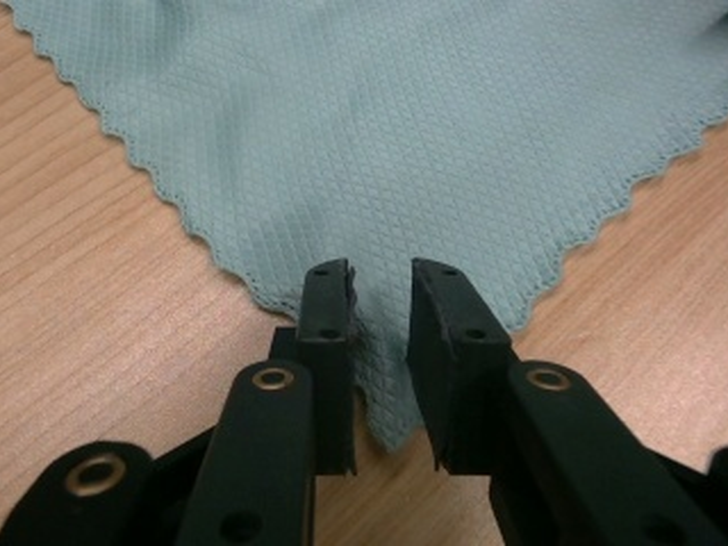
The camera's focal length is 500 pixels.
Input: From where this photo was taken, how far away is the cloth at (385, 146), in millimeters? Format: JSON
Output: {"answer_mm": 124}
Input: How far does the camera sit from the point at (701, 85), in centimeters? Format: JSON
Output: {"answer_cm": 13.8}
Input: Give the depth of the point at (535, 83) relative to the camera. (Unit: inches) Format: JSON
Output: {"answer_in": 5.6}
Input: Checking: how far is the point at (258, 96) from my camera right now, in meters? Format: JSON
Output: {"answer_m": 0.140}
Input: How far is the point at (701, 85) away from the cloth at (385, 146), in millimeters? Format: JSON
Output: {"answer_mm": 89}
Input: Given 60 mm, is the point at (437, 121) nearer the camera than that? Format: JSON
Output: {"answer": false}
